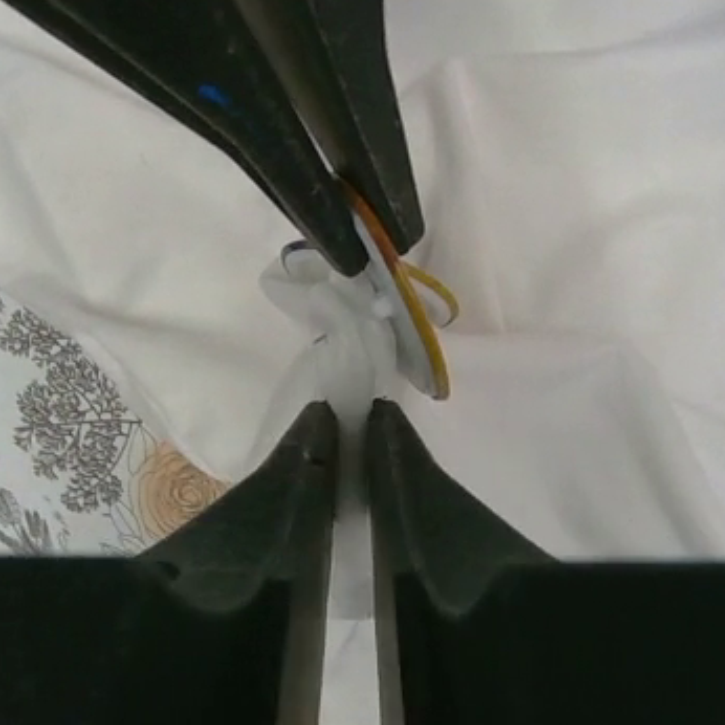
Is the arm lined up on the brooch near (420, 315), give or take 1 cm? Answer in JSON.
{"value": false}

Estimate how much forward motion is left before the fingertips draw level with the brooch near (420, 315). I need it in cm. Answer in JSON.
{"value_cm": 0.5}

